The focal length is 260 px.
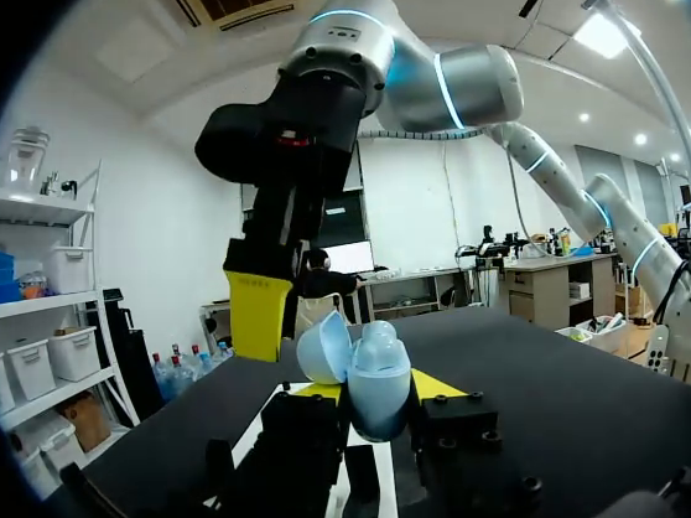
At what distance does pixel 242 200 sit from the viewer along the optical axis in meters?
3.21

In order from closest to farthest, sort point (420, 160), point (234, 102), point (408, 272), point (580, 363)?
1. point (580, 363)
2. point (234, 102)
3. point (408, 272)
4. point (420, 160)

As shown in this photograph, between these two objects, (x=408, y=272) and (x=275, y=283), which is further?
(x=408, y=272)

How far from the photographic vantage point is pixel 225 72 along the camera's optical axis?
4.751 ft

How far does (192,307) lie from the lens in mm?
2276

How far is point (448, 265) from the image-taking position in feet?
9.15

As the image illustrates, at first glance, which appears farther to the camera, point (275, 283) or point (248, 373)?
point (248, 373)

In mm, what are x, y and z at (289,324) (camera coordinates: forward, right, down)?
(176, -40, 45)

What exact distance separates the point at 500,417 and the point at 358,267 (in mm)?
2612

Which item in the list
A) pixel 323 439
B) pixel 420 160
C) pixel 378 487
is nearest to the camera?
pixel 323 439

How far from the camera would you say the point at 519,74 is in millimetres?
1482

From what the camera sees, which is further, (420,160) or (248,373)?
(420,160)

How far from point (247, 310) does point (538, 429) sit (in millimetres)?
254

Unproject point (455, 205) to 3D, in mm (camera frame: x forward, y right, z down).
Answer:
(2831, 1271, -650)

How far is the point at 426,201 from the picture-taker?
2.90 metres

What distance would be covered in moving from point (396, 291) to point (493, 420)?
279.2cm

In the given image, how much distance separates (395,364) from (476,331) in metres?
0.47

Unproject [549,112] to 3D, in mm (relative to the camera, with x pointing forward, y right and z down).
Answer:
(1930, 2225, -1746)

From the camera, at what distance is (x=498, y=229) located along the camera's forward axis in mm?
2705

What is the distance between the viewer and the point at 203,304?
2.47 metres

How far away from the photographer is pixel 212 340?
7.723 feet

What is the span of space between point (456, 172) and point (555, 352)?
2.99 m

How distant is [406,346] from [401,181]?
2.76 m
